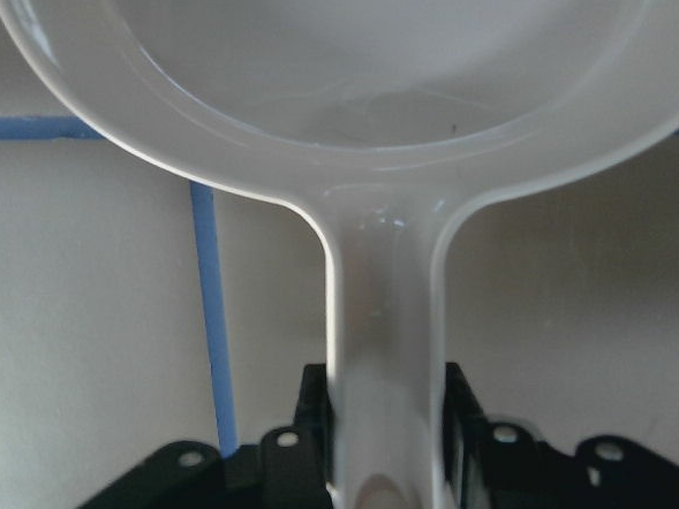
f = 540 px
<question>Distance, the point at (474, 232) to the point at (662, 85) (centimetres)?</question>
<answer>8.6 cm.</answer>
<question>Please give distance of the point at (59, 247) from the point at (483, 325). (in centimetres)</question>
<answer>19.7 cm.</answer>
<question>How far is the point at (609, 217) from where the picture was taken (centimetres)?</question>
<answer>22.0 cm.</answer>
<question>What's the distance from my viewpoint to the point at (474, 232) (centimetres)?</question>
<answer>22.6 cm.</answer>
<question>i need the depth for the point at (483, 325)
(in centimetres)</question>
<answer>23.9 cm.</answer>
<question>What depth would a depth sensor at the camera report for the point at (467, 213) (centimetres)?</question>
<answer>15.0 cm.</answer>
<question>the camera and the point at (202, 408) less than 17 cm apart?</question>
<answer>No.</answer>
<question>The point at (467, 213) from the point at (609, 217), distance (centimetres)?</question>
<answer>10.2 cm.</answer>
